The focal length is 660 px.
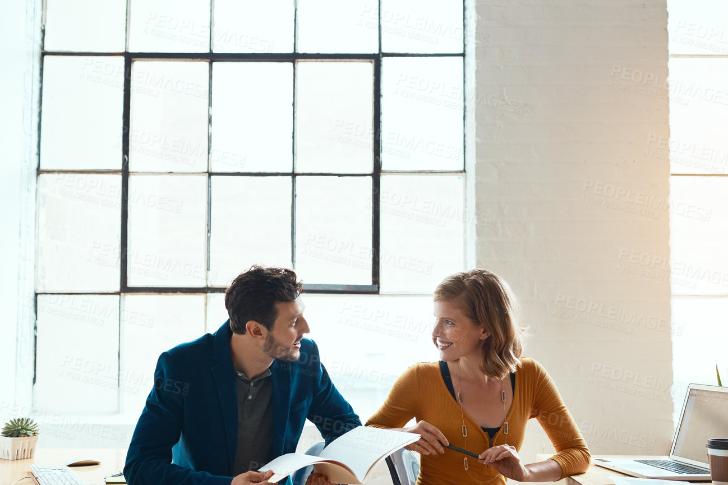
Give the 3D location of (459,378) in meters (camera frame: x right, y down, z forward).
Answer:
(0.30, 0.44, 2.11)

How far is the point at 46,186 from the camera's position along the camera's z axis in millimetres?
3173

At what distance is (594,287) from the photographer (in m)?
2.85

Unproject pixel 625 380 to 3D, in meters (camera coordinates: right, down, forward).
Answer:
(1.12, 0.60, 2.81)

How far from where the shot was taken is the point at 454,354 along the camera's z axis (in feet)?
6.82

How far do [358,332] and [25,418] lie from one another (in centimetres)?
145

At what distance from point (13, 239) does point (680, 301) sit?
10.2 feet

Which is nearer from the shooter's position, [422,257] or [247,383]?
[247,383]

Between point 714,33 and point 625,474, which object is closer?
point 625,474

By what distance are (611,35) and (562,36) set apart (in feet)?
0.71

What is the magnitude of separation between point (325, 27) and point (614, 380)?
2.11 metres

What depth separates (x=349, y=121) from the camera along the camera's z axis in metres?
3.20

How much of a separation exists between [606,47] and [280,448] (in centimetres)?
221

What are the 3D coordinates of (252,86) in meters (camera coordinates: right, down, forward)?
(-0.54, -0.75, 3.22)

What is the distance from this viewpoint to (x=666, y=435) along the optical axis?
2797 millimetres

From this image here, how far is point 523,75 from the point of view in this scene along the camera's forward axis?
2.94 metres

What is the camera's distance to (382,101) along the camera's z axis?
3197mm

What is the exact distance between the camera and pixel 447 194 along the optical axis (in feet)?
10.3

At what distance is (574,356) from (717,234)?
100 cm

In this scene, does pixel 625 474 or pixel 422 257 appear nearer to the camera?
pixel 625 474

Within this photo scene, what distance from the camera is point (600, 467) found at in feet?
7.12
